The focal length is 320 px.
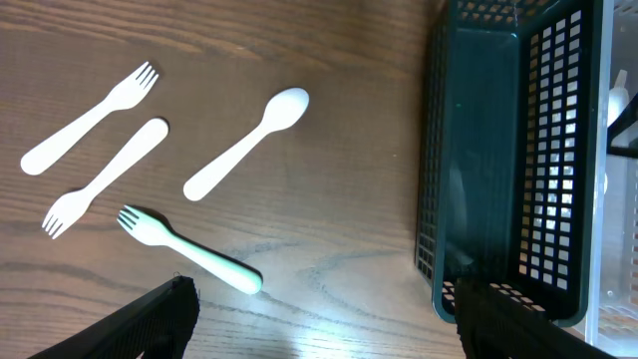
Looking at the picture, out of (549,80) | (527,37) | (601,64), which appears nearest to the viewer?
(601,64)

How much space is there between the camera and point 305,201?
13.14 inches

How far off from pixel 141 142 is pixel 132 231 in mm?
89

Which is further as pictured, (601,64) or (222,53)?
(222,53)

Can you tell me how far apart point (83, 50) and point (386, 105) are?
0.31 m

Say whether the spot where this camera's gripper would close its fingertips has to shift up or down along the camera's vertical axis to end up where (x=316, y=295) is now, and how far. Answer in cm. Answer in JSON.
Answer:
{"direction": "down", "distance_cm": 8.6}

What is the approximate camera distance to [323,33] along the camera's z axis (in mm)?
336

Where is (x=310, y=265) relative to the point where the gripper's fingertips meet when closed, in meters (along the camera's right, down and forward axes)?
(-0.010, 0.055, 0.238)

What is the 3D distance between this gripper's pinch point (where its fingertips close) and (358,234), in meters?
0.25

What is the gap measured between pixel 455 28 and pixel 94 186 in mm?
364

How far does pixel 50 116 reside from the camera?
31.9 centimetres

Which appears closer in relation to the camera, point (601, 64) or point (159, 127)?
point (601, 64)

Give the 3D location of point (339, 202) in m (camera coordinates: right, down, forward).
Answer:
(0.019, 0.024, 0.336)

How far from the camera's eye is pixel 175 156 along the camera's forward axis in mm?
326

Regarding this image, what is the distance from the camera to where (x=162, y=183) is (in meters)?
0.33

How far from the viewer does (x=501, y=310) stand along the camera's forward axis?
0.07 m

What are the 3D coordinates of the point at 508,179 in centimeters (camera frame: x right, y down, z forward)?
(20.0, -0.1, 34.3)

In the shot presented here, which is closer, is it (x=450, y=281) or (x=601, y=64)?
(x=601, y=64)

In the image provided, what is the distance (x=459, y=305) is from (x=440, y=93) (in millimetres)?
229

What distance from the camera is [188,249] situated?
0.32m

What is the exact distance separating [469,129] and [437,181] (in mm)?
100

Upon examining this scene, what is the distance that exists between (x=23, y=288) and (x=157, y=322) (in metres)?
0.35

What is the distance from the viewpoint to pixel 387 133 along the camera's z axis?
0.34 metres

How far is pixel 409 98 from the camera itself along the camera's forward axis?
0.34m

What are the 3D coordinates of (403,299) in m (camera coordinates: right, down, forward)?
(0.086, 0.126, 0.339)

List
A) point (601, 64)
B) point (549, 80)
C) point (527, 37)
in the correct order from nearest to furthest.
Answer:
1. point (601, 64)
2. point (549, 80)
3. point (527, 37)

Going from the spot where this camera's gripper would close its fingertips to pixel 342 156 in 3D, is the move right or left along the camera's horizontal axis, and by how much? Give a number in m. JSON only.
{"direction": "right", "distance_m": 0.023}
